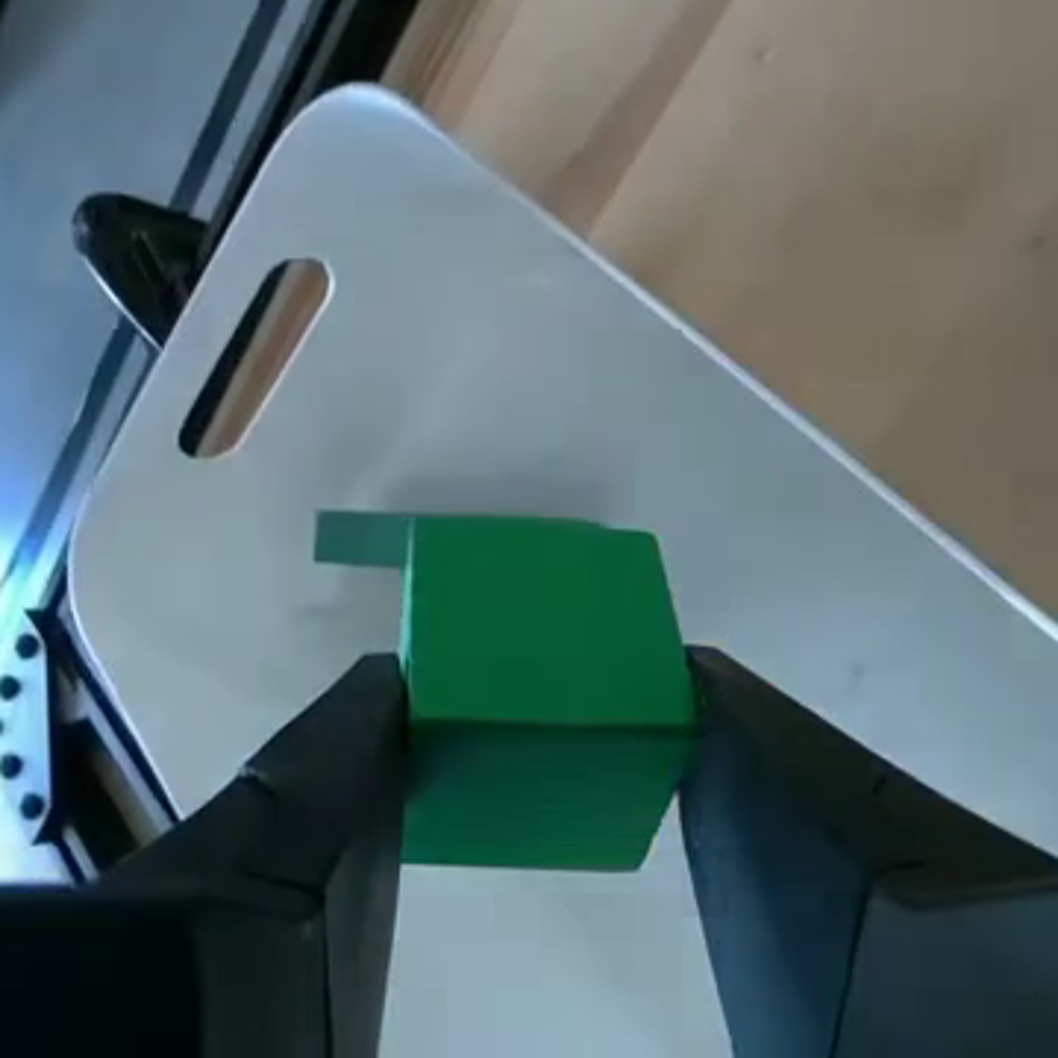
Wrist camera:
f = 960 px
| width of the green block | 1.1 inches |
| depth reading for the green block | 3.9 inches |
